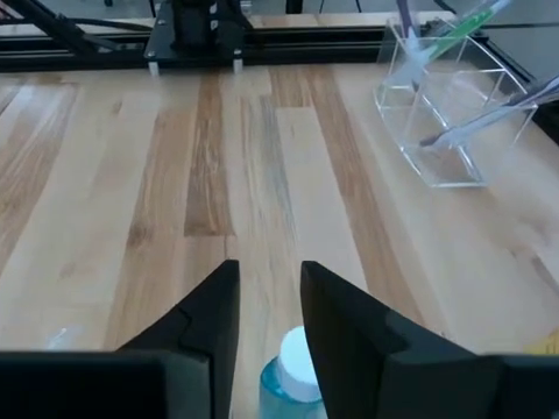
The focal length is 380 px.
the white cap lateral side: right
